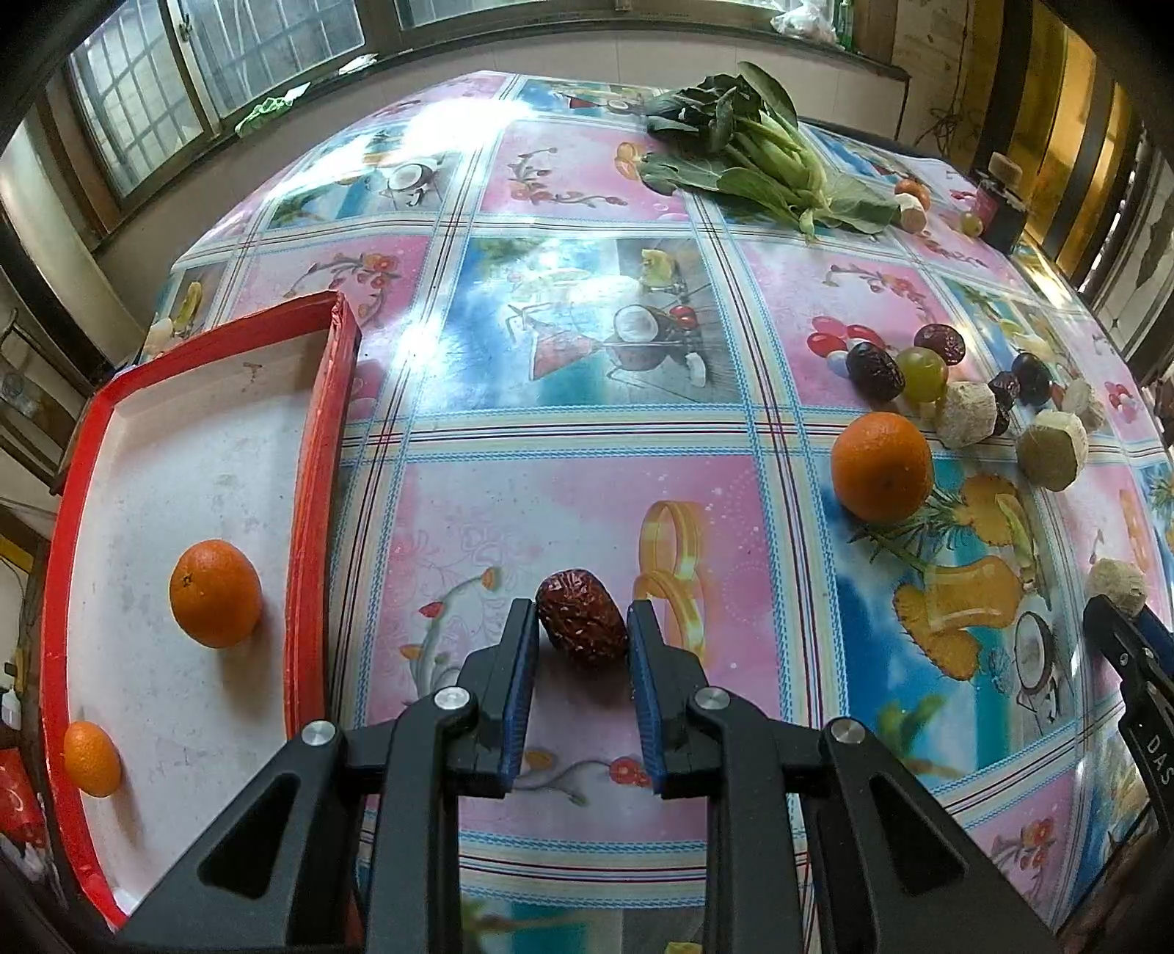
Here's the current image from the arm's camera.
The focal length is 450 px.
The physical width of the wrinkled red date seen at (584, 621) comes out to 1.9 centimetres.
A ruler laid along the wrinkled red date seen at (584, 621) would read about 2.8 centimetres.
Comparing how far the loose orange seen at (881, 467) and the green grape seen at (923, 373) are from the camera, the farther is the green grape.
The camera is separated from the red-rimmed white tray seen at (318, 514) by 11.8 centimetres.
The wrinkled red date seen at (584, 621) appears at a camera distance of 10.7 centimetres.
